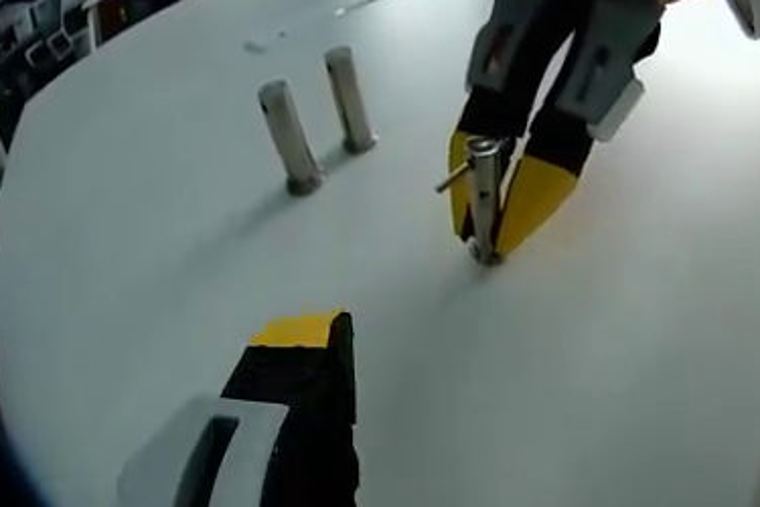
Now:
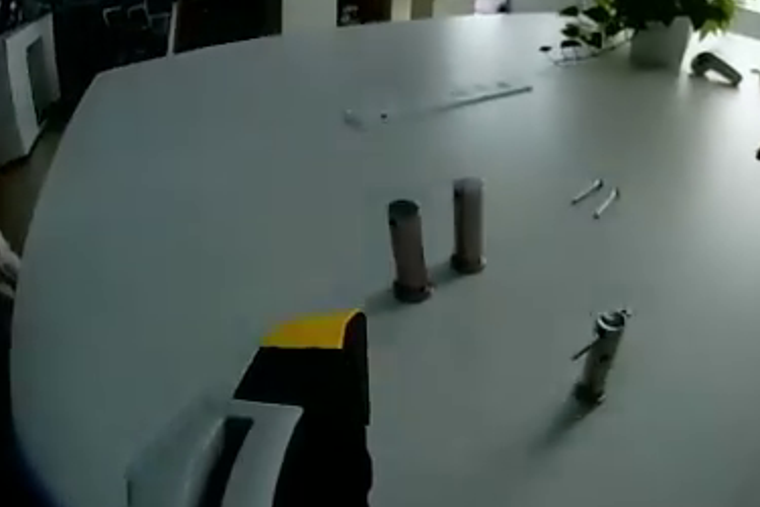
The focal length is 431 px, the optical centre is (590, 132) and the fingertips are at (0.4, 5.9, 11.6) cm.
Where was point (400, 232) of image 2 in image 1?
[276, 120]
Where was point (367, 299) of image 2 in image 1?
[263, 201]
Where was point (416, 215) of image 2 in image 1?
[286, 95]
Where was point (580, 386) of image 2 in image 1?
[463, 225]
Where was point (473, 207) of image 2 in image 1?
[346, 76]
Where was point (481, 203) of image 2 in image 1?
[355, 71]
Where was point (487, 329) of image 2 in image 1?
[375, 198]
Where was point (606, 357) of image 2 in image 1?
[487, 194]
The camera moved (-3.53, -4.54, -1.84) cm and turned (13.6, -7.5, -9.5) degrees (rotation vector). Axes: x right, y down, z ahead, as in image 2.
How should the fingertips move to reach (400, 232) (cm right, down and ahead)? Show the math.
Same point in image 1: (276, 120)
Lens distortion: too large to triangulate
Estimated depth: about 22.2 cm
Right of the camera: about -10.7 cm
Down from the camera: about 5.7 cm
Offset = (right, down, depth) - fingertips = (-10.7, 5.7, 22.2) - (0.4, 5.9, 11.6) = (-11.1, -0.2, 10.6) cm
Between the fingers? no
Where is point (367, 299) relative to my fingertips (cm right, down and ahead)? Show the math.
Same point in image 1: (263, 201)
Lens distortion: too large to triangulate
Estimated depth: about 23.1 cm
Right of the camera: about -14.0 cm
Down from the camera: about 10.5 cm
Offset = (right, down, depth) - fingertips = (-14.0, 10.5, 23.1) - (0.4, 5.9, 11.6) = (-14.4, 4.6, 11.5) cm
Between the fingers? no
